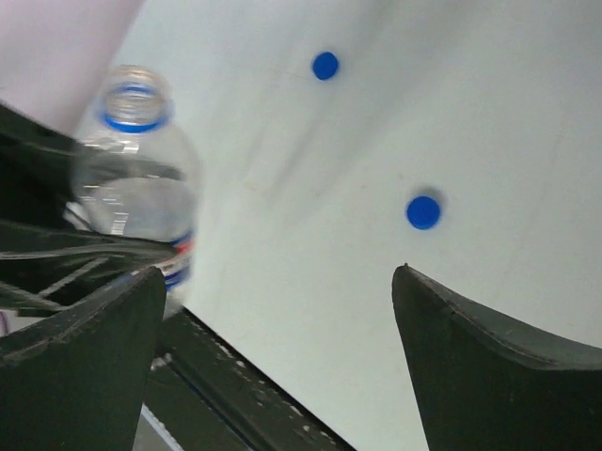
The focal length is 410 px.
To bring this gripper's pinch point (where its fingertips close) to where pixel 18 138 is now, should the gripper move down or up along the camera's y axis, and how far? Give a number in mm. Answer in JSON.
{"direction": "up", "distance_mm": 65}

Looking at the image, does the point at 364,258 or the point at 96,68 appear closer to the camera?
the point at 364,258

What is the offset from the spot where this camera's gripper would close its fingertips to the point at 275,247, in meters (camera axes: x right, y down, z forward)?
(-0.020, 0.006, 0.298)

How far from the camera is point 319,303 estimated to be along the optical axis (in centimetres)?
41.0

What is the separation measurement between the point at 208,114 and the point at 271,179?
5.92 inches

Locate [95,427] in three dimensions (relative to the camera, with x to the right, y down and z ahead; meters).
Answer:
(-0.049, 0.048, 0.092)

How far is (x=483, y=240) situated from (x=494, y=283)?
3.8 cm

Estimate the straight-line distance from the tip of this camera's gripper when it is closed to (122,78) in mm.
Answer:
108

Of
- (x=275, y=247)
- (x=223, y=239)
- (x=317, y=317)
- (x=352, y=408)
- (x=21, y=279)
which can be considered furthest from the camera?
(x=223, y=239)

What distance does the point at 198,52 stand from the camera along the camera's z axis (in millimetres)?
578

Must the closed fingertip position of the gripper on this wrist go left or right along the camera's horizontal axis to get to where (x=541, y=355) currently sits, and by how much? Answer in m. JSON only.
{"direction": "right", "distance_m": 0.050}

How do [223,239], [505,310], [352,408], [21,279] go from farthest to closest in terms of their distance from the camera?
[223,239] > [352,408] > [505,310] > [21,279]

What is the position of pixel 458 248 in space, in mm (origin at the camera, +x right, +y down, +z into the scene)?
(138, 20, 365)

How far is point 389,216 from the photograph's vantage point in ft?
1.308

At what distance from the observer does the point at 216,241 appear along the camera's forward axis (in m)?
0.484

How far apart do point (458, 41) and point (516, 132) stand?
0.380ft

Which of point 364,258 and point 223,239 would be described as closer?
point 364,258

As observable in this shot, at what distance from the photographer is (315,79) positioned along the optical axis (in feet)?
1.559

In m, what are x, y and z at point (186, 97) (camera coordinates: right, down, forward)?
(-0.163, -0.183, 0.568)

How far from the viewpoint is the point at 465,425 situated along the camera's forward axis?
0.091 meters

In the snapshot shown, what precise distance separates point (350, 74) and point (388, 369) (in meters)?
0.312

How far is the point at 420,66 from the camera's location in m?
0.421

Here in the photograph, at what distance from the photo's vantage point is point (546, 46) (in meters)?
0.372

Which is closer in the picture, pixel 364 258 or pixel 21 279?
pixel 21 279

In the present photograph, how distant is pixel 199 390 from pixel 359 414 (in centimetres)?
18.2

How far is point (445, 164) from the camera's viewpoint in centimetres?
38.7

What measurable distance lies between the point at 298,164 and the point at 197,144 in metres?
0.163
